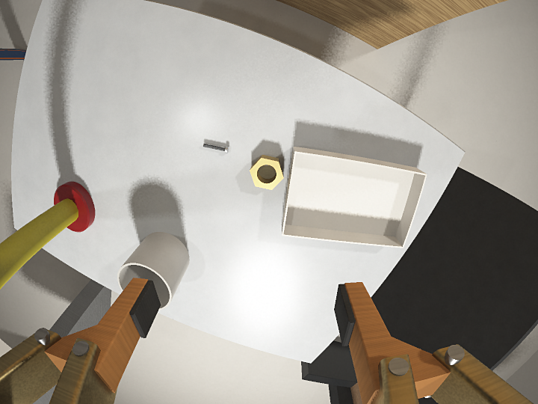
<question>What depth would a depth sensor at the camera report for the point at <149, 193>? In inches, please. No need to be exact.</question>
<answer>15 inches</answer>
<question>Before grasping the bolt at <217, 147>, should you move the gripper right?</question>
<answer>no</answer>
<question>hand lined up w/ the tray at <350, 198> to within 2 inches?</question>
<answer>no</answer>
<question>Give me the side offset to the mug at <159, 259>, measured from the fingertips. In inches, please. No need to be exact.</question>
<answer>6 inches left</answer>
